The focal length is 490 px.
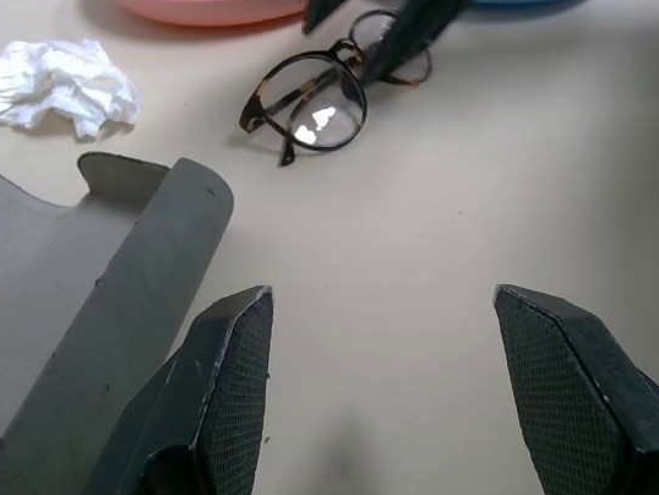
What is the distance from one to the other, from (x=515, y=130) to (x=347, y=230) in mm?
98

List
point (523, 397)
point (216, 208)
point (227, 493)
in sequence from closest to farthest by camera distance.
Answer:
point (227, 493) < point (523, 397) < point (216, 208)

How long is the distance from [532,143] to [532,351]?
154mm

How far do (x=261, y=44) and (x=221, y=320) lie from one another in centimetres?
24.2

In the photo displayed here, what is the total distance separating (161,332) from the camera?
0.456ft

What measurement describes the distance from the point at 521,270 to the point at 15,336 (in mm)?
167

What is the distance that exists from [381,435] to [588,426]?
0.073m

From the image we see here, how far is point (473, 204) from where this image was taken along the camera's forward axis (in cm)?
18.8

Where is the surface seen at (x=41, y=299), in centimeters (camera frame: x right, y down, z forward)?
(-9.8, 1.8, 16.5)

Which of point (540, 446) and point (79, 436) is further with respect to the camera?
point (79, 436)

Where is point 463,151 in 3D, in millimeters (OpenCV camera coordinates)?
(58, -42, 210)

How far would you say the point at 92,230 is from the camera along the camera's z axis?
185 millimetres

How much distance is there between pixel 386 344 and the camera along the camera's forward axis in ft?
0.483

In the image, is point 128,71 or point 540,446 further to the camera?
point 128,71

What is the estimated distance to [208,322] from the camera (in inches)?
3.11

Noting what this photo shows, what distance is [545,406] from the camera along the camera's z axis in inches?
3.02

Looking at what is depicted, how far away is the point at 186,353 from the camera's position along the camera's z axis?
71mm

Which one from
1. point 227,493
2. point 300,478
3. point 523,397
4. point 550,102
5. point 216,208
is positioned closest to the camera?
point 227,493

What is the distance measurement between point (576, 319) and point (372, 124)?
167mm

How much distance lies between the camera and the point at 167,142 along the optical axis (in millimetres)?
224

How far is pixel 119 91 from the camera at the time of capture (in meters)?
0.236

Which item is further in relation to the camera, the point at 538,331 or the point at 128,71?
the point at 128,71

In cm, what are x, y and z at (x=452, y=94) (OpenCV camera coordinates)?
(6.1, -7.6, 24.0)
